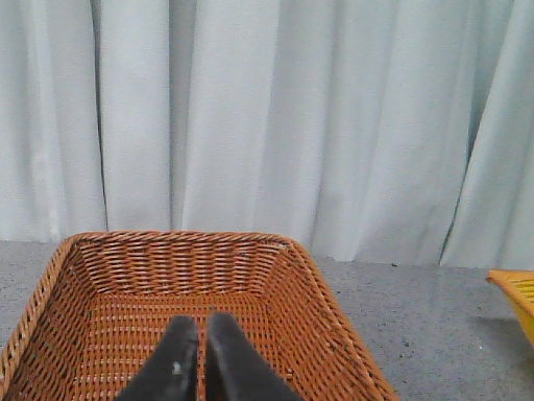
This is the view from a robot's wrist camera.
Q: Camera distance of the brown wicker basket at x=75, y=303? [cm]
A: 45.7 centimetres
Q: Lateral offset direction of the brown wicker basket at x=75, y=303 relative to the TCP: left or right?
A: left
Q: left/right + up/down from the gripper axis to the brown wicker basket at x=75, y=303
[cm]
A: 10.7 centimetres to the left; 14.9 centimetres down
